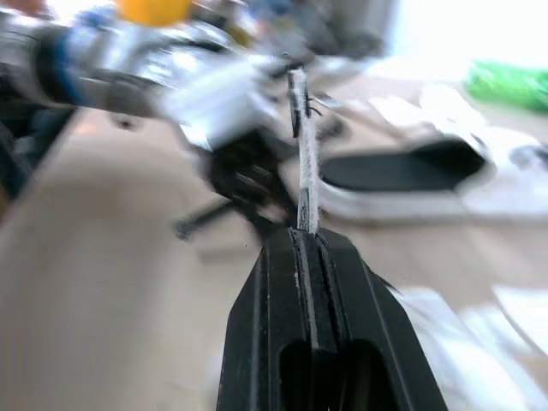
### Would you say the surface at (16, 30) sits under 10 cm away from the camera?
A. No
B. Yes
A. No

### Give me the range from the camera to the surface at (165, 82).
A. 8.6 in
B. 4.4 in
A. 8.6 in

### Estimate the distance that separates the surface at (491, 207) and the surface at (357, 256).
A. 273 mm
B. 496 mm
A. 273 mm

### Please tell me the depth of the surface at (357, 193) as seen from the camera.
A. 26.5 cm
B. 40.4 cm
A. 26.5 cm

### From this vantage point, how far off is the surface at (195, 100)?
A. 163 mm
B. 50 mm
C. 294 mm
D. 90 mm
A. 163 mm

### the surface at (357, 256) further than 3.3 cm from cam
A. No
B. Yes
B. Yes

